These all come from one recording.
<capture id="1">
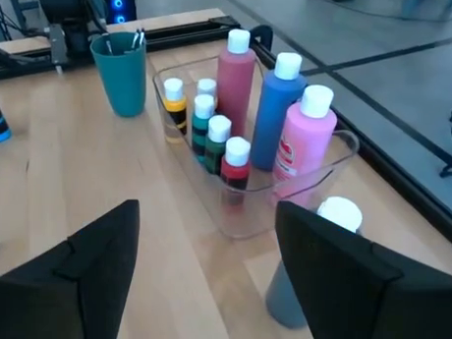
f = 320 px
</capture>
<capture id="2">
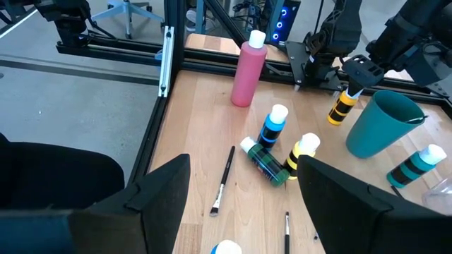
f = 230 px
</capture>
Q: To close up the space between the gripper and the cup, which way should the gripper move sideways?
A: right
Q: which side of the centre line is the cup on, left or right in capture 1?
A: left
